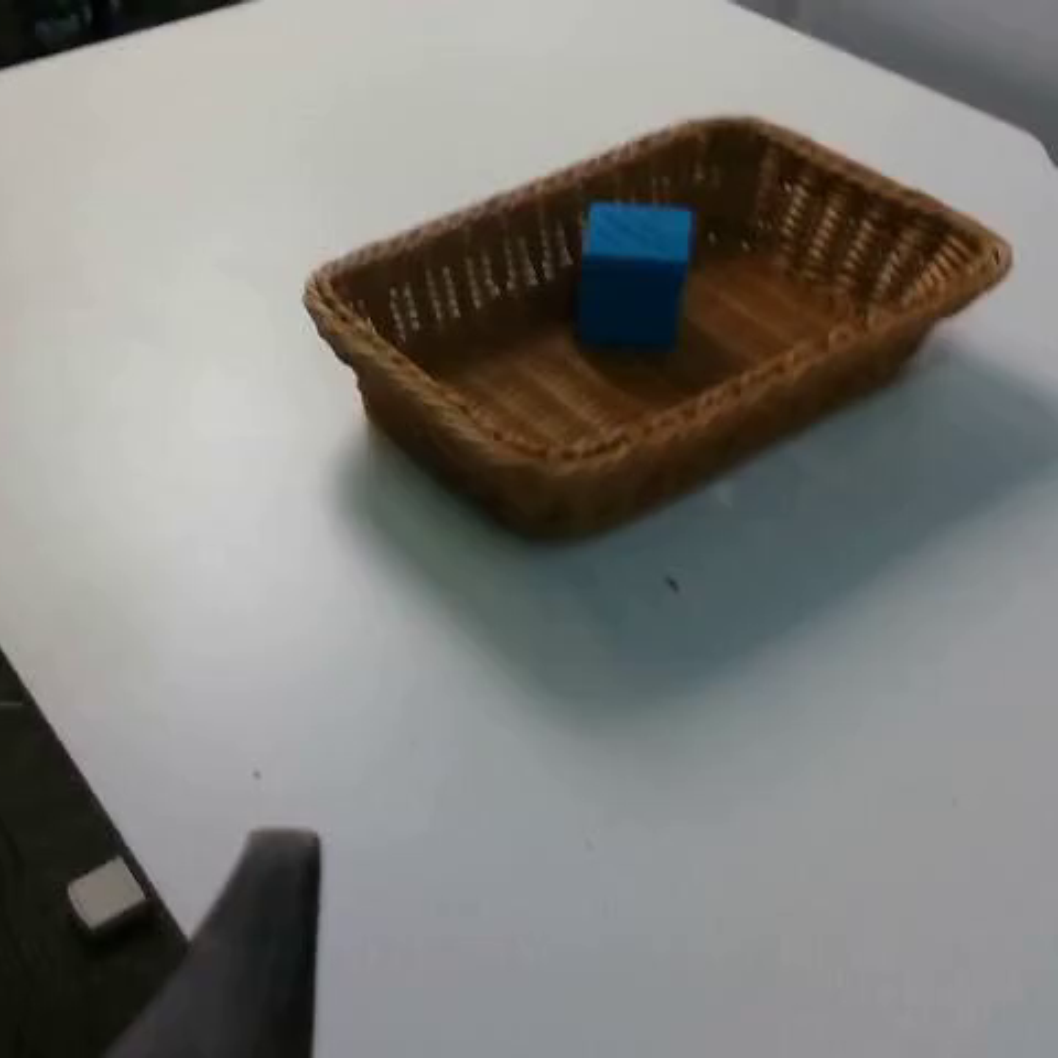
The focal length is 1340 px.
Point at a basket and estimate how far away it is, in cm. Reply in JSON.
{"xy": [422, 397], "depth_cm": 55.4}
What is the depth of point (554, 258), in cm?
69.6
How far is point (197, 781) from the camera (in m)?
0.495
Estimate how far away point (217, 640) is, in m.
0.545
